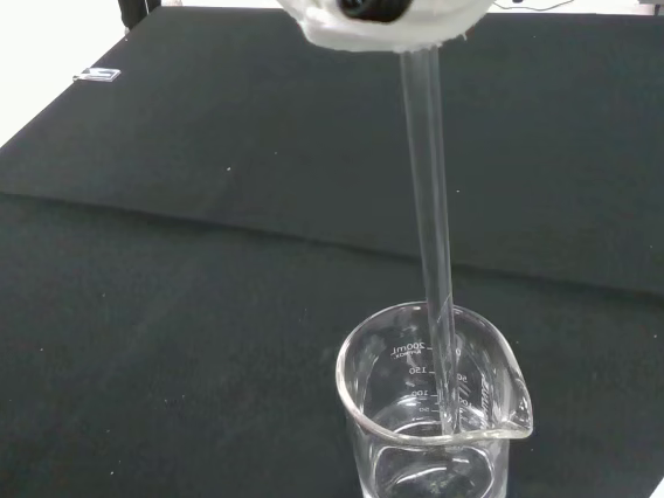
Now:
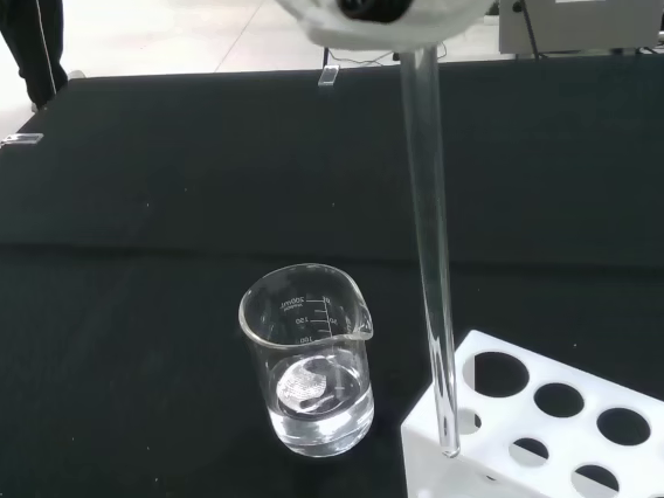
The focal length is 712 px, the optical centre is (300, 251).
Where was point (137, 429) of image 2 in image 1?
[190, 472]
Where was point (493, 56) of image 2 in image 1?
[629, 8]
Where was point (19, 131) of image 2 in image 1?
[94, 65]
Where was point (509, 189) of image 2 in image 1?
out of view
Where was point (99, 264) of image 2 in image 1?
[167, 240]
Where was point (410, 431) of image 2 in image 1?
out of view
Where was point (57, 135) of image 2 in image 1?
[137, 73]
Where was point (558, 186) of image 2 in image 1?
out of view
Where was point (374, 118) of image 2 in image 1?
[514, 81]
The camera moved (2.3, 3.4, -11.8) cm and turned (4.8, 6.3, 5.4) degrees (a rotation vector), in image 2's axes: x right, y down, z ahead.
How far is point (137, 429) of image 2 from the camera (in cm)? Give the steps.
Match in image 1: (190, 472)
Lens distortion: small
With the camera's turn undone = (190, 472) rotated by (-4.8, -6.3, -5.4) degrees = (129, 559)
Shift in y = 559 - 429 = 130 px
Pixels from centre = 559 - 251 = 308 px
Depth = (focal length × move down - pixels from centre × move ahead) / shift = (712 × 3.4 - 308 × (-11.8)) / 130 = (2420.8 - (-3634.4)) / 130 = 6055.2 / 130 = 46.6 cm
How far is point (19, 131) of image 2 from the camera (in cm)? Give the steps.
Match in image 1: (94, 65)
Lens distortion: small
With the camera's turn undone = (94, 65) rotated by (-4.8, -6.3, -5.4) degrees = (-4, 146)
Shift in x = -4 - 19 = -23 px
Pixels from centre = -4 - 300 = -304 px
Depth = (focal length × move right - pixels from centre × move ahead) / shift = (712 × 2.3 - (-304) × (-11.8)) / (-23) = (1637.6 - 3587.2) / (-23) = -1949.6 / (-23) = 84.8 cm
